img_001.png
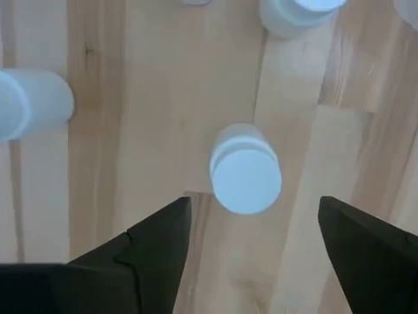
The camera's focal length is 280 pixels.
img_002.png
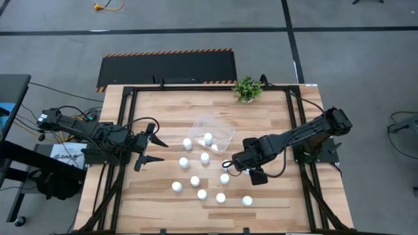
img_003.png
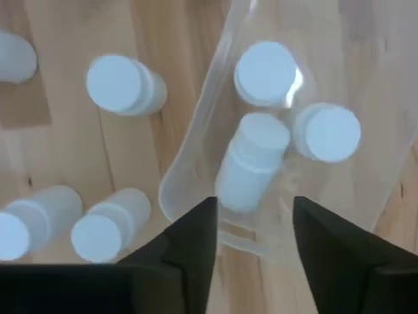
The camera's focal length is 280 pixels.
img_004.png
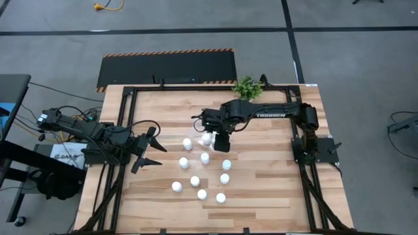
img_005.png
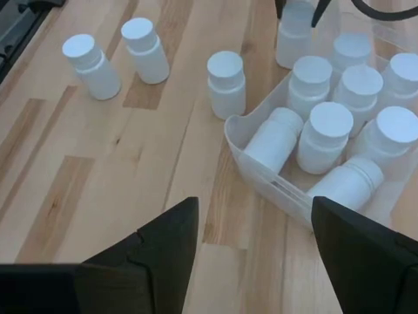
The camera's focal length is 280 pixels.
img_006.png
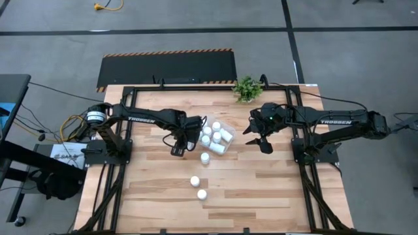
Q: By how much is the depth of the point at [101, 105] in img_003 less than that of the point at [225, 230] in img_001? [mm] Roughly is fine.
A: 45
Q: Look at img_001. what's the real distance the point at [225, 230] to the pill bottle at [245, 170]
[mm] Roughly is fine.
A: 104
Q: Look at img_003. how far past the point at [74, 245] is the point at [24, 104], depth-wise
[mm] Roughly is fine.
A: 61
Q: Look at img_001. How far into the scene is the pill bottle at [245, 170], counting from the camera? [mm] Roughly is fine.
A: 141
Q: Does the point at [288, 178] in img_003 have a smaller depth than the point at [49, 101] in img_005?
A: yes
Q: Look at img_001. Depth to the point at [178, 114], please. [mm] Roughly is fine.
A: 207
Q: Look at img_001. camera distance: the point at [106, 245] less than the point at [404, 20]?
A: yes
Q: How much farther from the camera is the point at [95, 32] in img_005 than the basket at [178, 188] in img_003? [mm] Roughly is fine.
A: 172
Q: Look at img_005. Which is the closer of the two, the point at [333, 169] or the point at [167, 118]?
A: point at [333, 169]
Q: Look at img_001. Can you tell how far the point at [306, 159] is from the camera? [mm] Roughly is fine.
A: 209
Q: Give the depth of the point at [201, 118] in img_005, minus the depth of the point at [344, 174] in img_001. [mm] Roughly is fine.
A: 127
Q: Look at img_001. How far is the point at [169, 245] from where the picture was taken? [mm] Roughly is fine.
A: 79
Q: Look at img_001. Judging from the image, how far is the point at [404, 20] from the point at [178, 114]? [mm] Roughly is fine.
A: 166
